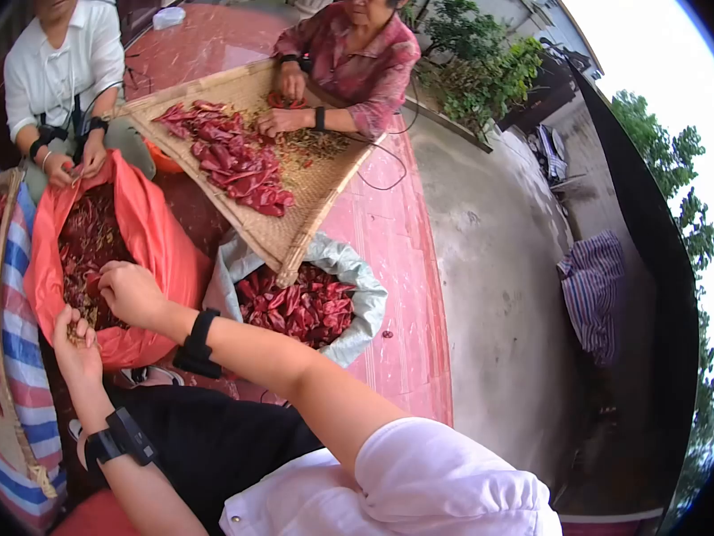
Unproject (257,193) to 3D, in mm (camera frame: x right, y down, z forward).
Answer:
(-208, -155, 533)

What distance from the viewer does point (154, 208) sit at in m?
0.442

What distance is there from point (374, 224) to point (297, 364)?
1310mm

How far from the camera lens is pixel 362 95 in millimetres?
717

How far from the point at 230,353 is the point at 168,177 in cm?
92.7

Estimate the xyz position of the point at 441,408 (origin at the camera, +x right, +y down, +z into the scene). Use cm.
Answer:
(64.3, 105.9, 180.8)

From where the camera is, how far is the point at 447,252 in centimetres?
285.5

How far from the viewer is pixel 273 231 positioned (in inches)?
20.84

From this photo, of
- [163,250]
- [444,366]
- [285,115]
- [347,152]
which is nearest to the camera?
[163,250]

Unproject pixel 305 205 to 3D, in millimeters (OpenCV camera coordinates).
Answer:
(-115, -141, 603)

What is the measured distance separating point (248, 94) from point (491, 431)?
3440 millimetres

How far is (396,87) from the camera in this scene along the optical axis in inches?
24.78

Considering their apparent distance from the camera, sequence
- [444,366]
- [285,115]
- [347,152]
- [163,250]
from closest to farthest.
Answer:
[163,250] → [285,115] → [347,152] → [444,366]

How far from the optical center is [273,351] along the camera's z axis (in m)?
0.284

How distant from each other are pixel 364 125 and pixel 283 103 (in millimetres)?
316

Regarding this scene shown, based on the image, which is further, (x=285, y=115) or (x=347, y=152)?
(x=347, y=152)

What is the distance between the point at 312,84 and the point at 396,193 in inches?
49.54

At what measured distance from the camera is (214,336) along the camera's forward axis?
28.1 centimetres

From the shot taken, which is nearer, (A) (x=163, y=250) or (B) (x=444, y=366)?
(A) (x=163, y=250)

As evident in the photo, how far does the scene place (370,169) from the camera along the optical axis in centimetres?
163.4

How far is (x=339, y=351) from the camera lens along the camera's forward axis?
0.719 m

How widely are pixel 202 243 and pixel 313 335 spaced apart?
0.550m
